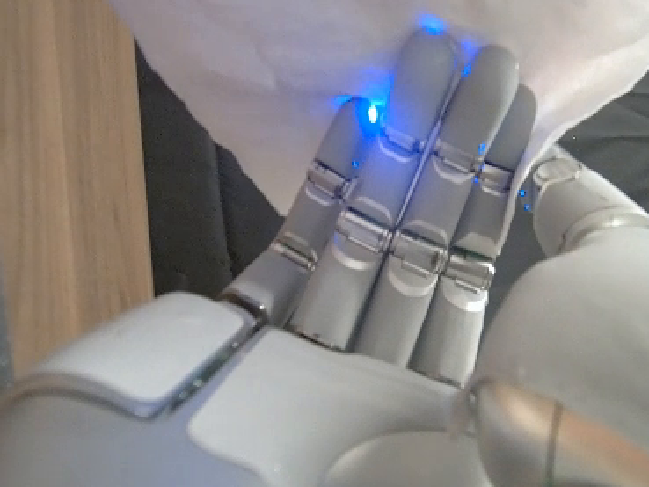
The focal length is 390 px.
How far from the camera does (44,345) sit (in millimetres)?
322

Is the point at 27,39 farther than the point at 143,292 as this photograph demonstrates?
No

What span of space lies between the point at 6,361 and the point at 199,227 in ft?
0.905

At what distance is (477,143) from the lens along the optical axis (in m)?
0.102

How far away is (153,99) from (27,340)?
316 mm

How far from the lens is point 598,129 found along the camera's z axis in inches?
22.38

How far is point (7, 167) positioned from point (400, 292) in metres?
0.299

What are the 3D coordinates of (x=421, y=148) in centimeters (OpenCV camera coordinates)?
(2.7, -2.4, 10.7)

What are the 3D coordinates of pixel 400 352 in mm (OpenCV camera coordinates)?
(20, 27, 101)

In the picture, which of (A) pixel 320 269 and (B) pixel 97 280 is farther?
(B) pixel 97 280

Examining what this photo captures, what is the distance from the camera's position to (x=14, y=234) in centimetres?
30.2

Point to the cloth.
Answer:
(386,0)

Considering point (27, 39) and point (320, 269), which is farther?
point (27, 39)

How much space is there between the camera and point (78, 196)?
15.04 inches

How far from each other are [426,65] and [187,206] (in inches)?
18.78

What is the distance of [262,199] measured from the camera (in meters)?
0.547

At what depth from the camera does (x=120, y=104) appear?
1.580 feet

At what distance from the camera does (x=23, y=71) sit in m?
0.326
